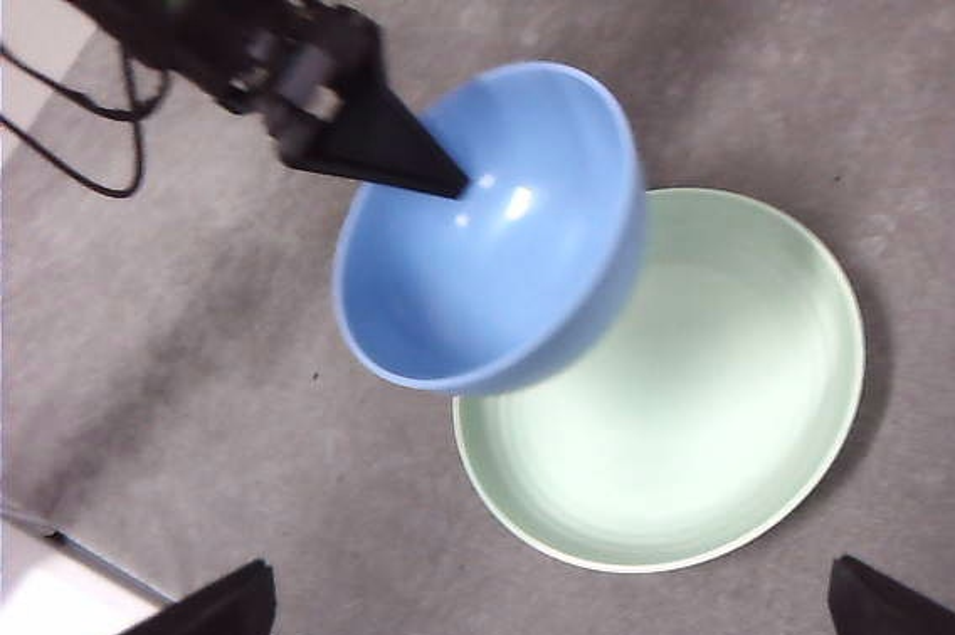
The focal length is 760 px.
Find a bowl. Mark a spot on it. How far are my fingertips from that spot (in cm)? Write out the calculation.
Where the fingertips would meet: pixel (557, 582), depth ≈ 12.3 cm
Bowl: pixel (490, 254), depth ≈ 34.3 cm
Ahead = object depth − fingertip depth = 34.3 − 12.3 = 22.0 cm
Right of the fingertips ≈ -2.9 cm
Down from the fingertips ≈ -9.6 cm
Total distance = √(ahead² + right² + down²) = √(22.0² + (-2.9)² + (-9.6)²) = 24.2 cm
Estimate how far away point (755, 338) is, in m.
0.373
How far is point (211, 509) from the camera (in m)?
0.458
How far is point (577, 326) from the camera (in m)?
0.267
